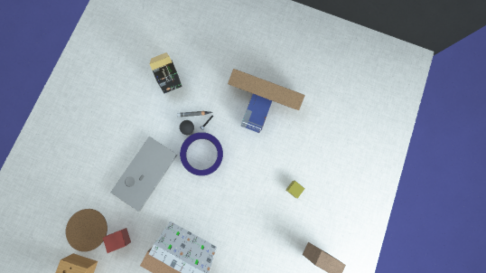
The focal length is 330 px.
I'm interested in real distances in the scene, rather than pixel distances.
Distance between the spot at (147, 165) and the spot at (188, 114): 158 millimeters
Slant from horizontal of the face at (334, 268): 0 degrees
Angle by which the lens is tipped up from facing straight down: 9 degrees
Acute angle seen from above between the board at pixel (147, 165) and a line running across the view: 58 degrees
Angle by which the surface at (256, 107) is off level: 0 degrees
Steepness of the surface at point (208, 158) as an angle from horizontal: 0 degrees
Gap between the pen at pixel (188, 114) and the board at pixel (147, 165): 77 millimeters
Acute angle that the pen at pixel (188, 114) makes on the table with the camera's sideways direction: 6 degrees
